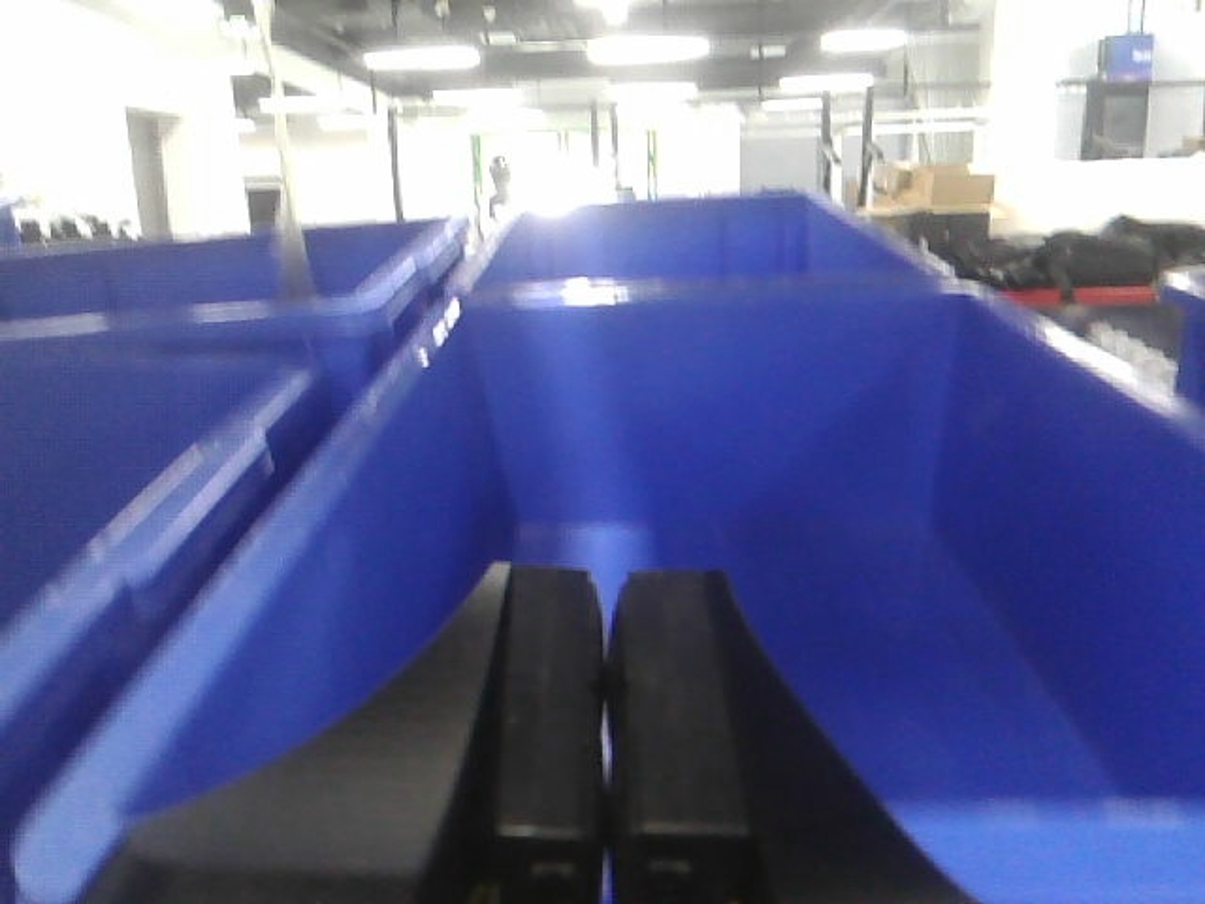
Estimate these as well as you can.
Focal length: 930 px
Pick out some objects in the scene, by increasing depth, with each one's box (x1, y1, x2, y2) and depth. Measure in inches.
- blue plastic bin: [0, 348, 331, 849]; 20.4 in
- blue plastic bin: [1160, 267, 1205, 405]; 22.1 in
- blue plastic bin: [15, 286, 1205, 904]; 22.2 in
- blue plastic bin: [0, 220, 467, 405]; 33.0 in
- blue plastic bin: [450, 194, 936, 294]; 40.9 in

